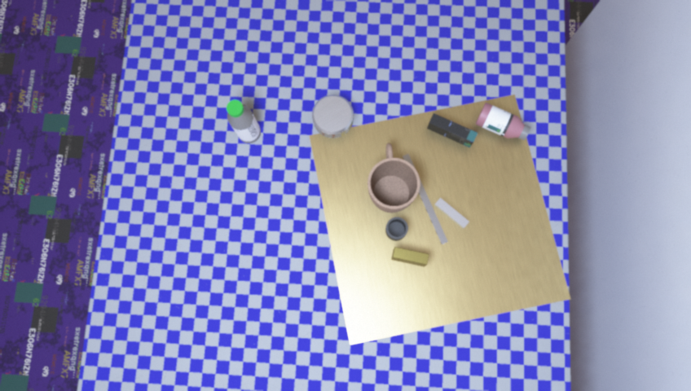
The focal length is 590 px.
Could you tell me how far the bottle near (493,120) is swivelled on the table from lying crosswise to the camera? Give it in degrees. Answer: 25
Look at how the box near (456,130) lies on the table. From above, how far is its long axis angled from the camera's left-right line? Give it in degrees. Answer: 26
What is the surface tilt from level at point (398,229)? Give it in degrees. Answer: 1
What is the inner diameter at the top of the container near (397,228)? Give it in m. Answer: 0.035
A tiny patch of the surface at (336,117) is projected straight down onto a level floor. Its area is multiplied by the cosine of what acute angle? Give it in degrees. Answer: 0
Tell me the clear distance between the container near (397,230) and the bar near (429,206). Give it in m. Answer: 0.052
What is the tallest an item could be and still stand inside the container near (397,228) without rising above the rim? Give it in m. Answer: 0.030
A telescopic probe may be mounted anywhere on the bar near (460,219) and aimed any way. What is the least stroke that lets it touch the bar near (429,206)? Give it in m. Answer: 0.006
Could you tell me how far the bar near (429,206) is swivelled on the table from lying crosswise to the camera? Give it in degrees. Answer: 68
